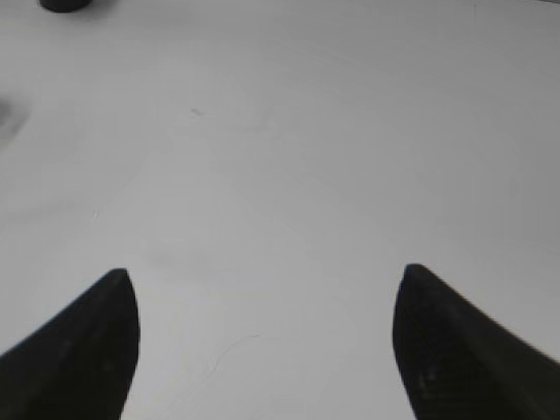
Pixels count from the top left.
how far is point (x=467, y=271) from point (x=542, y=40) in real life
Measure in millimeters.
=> 333
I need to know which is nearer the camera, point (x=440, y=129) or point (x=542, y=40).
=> point (x=440, y=129)
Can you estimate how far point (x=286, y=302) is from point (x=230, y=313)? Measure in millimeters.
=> 40
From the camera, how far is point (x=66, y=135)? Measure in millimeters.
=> 439
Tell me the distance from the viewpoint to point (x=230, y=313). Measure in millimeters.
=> 354
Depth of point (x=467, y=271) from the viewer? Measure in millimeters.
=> 388
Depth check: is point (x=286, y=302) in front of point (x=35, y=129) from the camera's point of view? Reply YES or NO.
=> YES
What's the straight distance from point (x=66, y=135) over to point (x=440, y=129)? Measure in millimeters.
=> 338
